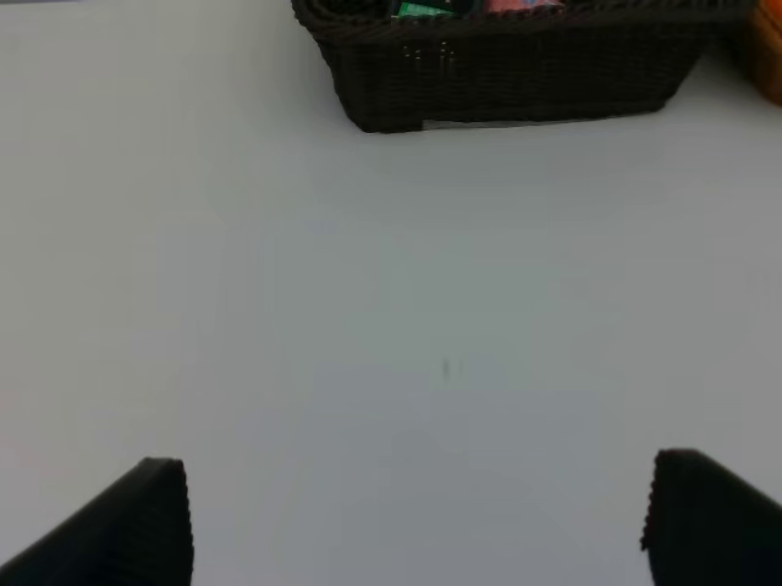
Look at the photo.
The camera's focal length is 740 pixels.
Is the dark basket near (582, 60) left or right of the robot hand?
My answer: right.

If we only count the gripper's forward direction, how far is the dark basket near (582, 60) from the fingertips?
Still 41.1 centimetres.

